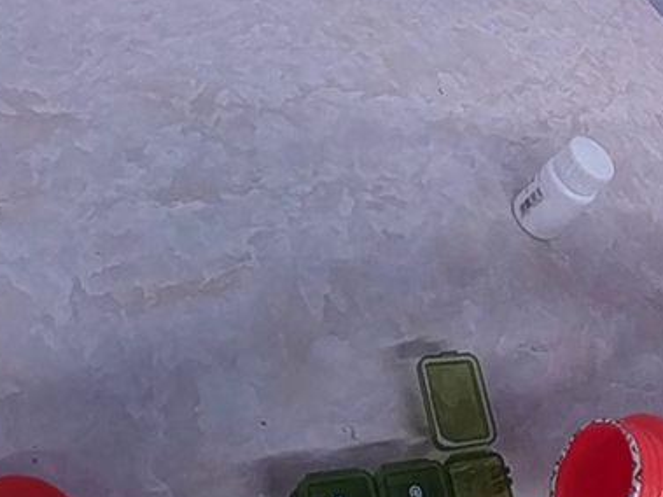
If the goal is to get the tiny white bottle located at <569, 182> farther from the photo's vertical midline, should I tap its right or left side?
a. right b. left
b. left
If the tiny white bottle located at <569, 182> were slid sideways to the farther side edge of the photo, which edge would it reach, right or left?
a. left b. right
a. left
